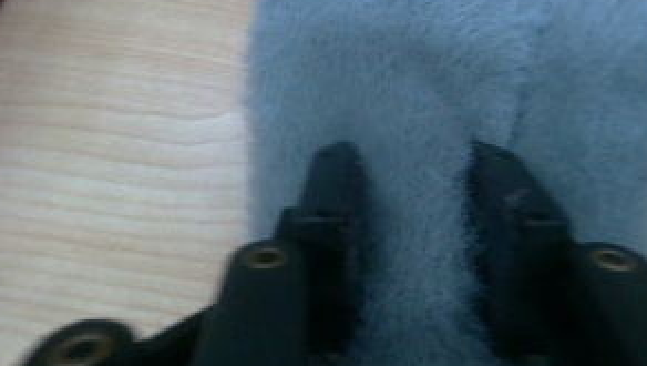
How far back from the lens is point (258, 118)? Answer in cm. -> 16.3 cm
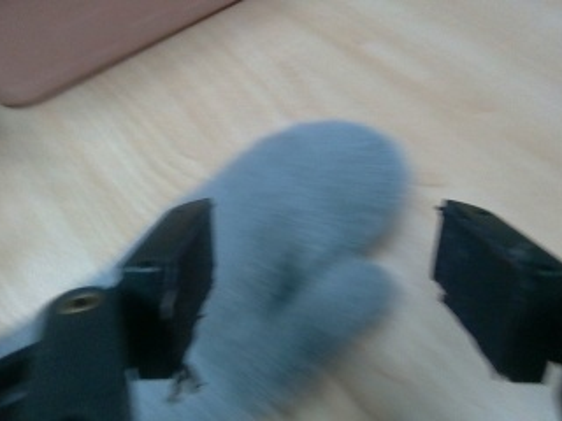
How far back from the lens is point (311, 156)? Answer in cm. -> 18.3 cm
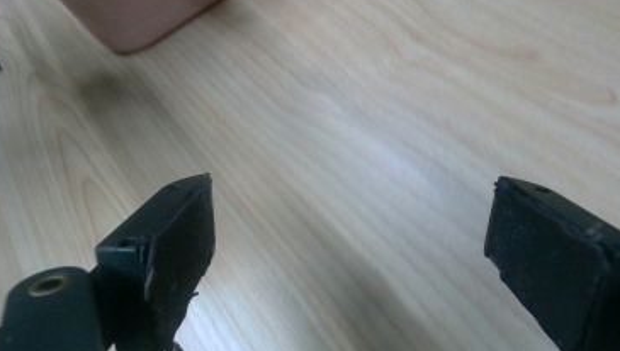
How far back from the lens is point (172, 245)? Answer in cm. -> 7.3 cm
